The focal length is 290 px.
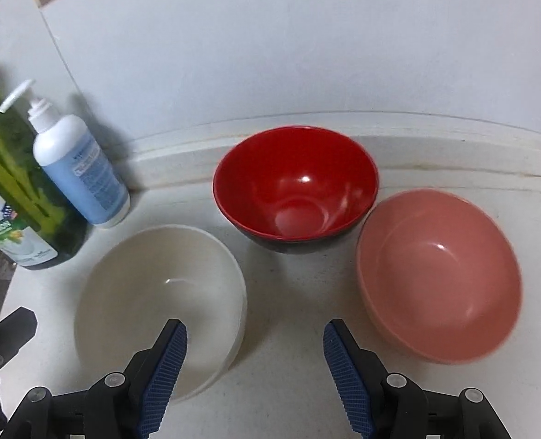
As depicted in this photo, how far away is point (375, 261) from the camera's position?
0.615 ft

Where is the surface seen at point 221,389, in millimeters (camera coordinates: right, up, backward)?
(-33, -118, -171)

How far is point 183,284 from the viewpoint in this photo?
8.56 inches

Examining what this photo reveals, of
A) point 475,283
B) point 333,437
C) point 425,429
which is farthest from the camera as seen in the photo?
point 475,283

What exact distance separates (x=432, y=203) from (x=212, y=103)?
20.7 centimetres

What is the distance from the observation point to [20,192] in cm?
18.7

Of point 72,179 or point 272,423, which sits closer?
point 272,423

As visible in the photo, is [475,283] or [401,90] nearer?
[475,283]

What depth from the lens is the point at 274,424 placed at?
0.152m

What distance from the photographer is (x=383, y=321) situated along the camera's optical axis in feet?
0.453

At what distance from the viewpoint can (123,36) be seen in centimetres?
18.4

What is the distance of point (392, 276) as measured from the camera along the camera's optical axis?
0.193m

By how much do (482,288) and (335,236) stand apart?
126 millimetres

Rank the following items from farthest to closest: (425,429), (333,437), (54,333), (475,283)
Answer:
(54,333) → (475,283) → (333,437) → (425,429)

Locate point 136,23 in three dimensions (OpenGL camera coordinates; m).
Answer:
(-0.106, 0.167, -0.177)

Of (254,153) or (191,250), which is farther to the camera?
(254,153)

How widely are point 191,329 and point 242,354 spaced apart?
0.148 ft

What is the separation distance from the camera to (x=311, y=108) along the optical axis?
252mm

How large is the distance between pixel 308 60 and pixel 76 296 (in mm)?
311

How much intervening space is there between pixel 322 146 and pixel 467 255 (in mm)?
148

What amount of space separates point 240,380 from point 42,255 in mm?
248

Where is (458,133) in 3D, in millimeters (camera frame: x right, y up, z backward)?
(201, 97, -247)

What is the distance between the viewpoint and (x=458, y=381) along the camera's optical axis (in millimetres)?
149
